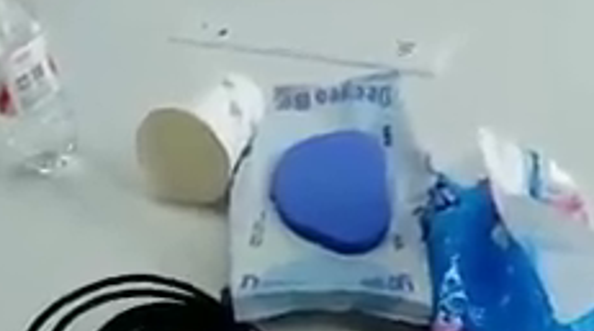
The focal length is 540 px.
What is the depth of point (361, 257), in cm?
30.7
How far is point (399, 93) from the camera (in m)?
0.461
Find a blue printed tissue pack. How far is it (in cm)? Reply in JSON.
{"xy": [528, 327], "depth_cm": 21.8}
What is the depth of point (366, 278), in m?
0.289
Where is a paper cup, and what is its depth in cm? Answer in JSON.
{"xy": [191, 144], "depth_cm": 34.8}
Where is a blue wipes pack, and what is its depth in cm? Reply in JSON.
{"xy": [330, 186], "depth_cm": 34.9}
